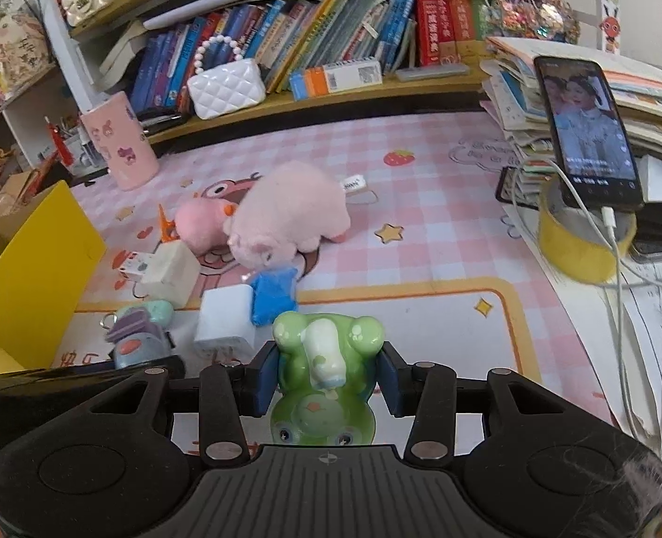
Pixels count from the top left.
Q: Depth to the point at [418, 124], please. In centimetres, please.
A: 45
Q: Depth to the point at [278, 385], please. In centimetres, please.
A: 12
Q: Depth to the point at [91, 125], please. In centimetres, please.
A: 42
